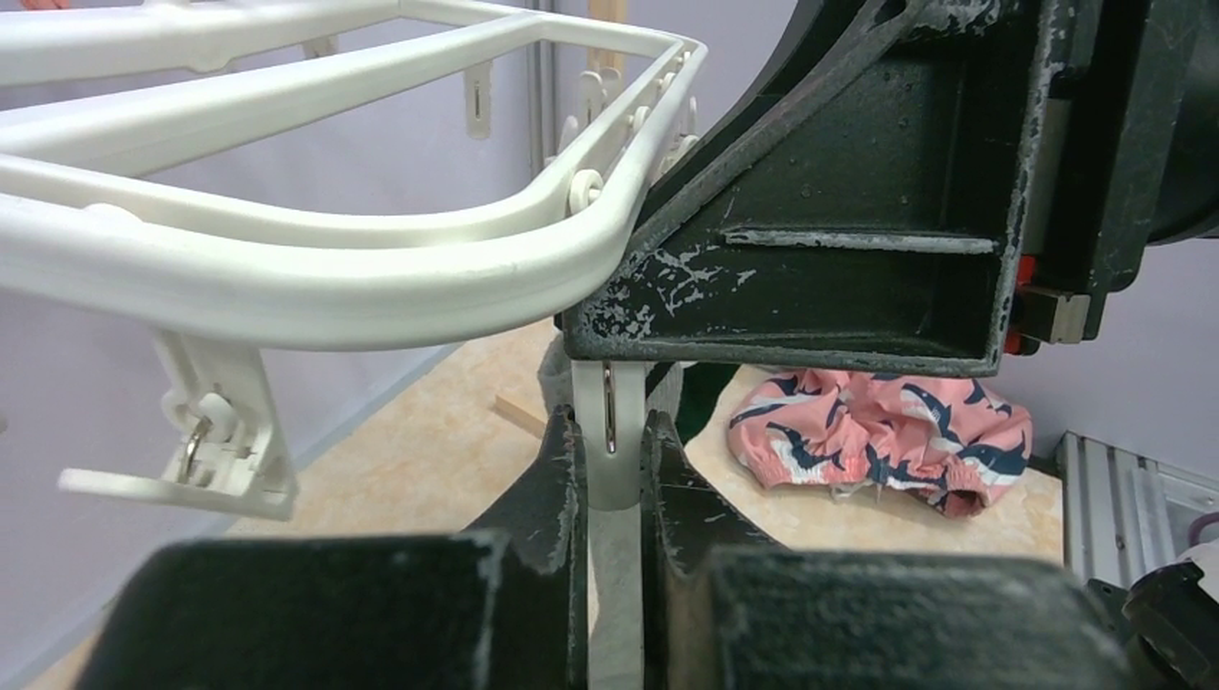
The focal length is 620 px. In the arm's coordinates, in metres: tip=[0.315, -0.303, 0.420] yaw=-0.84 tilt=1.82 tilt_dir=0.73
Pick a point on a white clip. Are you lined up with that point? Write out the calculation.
White clip: at (607, 381)
Going straight down, the gripper lands at: (619, 425)
Error right in the picture ≈ -0.003 m
Error up in the picture ≈ -0.014 m, ignoring height (the point only appears above the landing spot because of the viewpoint)
Picture right, in the arm's axes = (cos(yaw), sin(yaw)) = (cos(-0.84), sin(-0.84)) = (0.667, -0.745)
Picture up, in the arm's axes = (-sin(yaw), cos(yaw)) = (0.745, 0.667)
Move = error right × picture right + error up × picture up = -0.003 × (0.667, -0.745) + (-0.014) × (0.745, 0.667) = (-0.012, -0.007) m
Target = tip + move = (0.315, -0.303) + (-0.012, -0.007) = (0.303, -0.310) m
Length of the move = √((-0.012)² + (-0.007)²) = 0.014 m
Lined up (within 0.02 m)? 0.014 < 0.02, so yes
